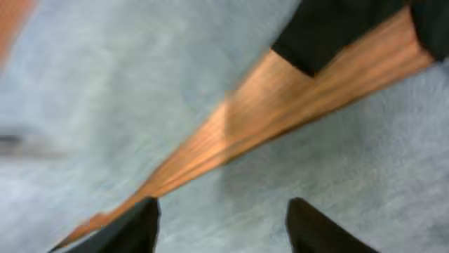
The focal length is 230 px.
Compared with the fingertips, the dark cloth at <330, 28> sits off to the side by 6.7 centimetres to the right.
The gripper's remaining advance to be level with the dark cloth at <330, 28> is 8.3 centimetres.
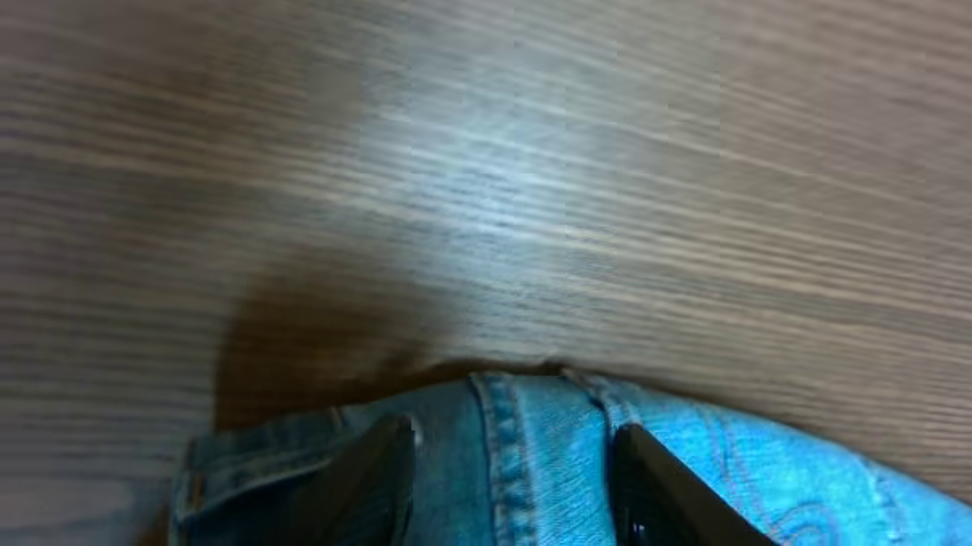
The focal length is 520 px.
Compared with the fingertips, the waistband at <530, 402> sits off to the side by 0.5 centimetres to the right.
The gripper's remaining advance to be level with the waistband at <530, 402> is 4.2 centimetres.
